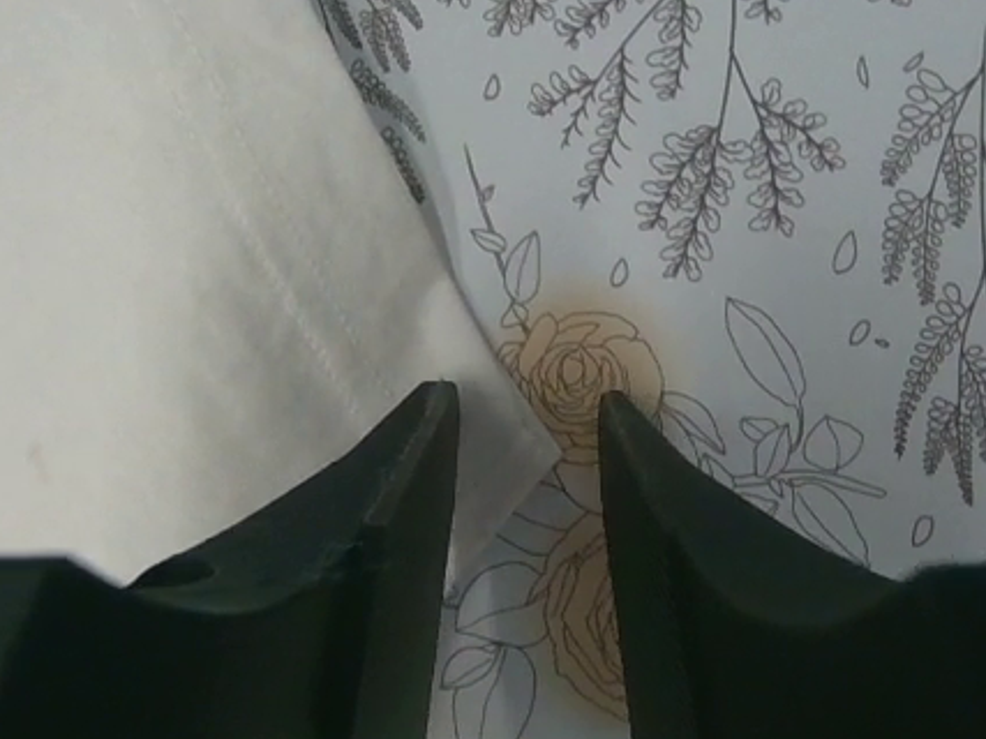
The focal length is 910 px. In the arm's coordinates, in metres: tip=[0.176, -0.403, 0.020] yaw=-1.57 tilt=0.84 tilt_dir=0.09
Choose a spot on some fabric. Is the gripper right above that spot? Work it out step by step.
Fabric: pixel (816, 79)
Spot straight below the gripper: (523, 402)
Offset right in the picture ≈ 0.047 m
Offset up in the picture ≈ 0.054 m
Picture right, in the arm's axes = (cos(yaw), sin(yaw)) = (cos(-1.57), sin(-1.57)) = (0.001, -1.000)
Picture up, in the arm's axes = (-sin(yaw), cos(yaw)) = (1.000, 0.001)
Move = offset right × picture right + offset up × picture up = 0.047 × (0.001, -1.000) + 0.054 × (1.000, 0.001) = (0.054, -0.047) m
Target = tip + move = (0.176, -0.403) + (0.054, -0.047) = (0.230, -0.450) m
Distance to move = √(0.054² + (-0.047)²) = 0.072 m
Lined up (within 0.02 m)? 0.072 ≥ 0.02, so no
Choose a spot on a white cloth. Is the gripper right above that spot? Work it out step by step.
White cloth: pixel (128, 278)
Spot straight below the gripper: (523, 402)
Offset right in the picture ≈ -0.060 m
Offset up in the picture ≈ 0.021 m
Picture right, in the arm's axes = (cos(yaw), sin(yaw)) = (cos(-1.57), sin(-1.57)) = (0.001, -1.000)
Picture up, in the arm's axes = (-sin(yaw), cos(yaw)) = (1.000, 0.001)
Move = offset right × picture right + offset up × picture up = -0.060 × (0.001, -1.000) + 0.021 × (1.000, 0.001) = (0.021, 0.060) m
Target = tip + move = (0.176, -0.403) + (0.021, 0.060) = (0.197, -0.343) m
Distance to move = √(0.021² + 0.060²) = 0.064 m
Lined up (within 0.02 m)? 0.064 ≥ 0.02, so no
